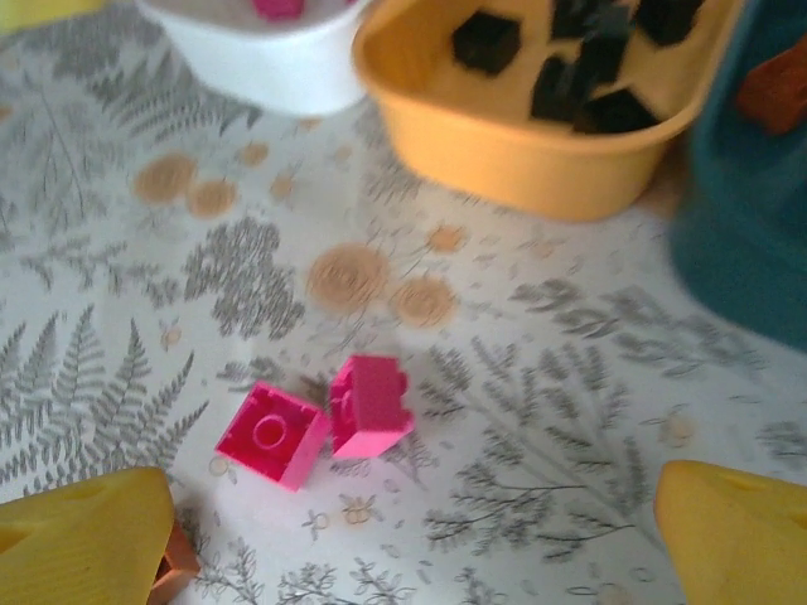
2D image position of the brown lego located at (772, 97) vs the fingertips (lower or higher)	higher
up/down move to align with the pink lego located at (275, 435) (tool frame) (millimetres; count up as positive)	-56
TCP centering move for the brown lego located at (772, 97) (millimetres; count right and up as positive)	+181, +62
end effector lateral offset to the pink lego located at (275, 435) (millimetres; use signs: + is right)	-52
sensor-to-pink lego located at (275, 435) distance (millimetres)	191
